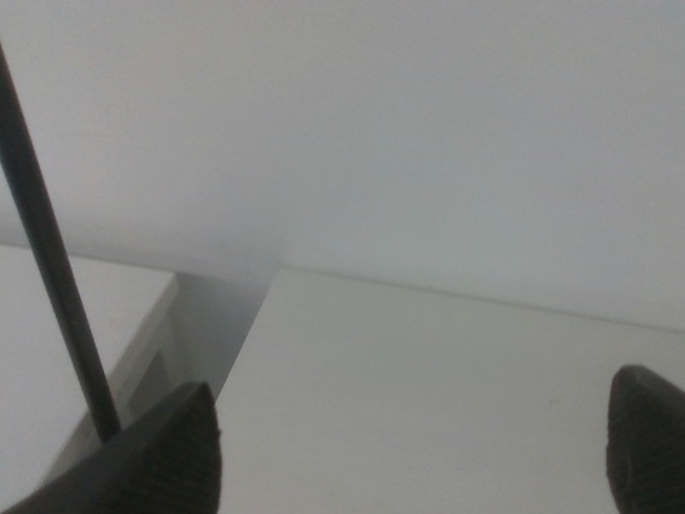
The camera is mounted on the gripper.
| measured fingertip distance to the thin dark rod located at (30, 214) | 344 mm. |
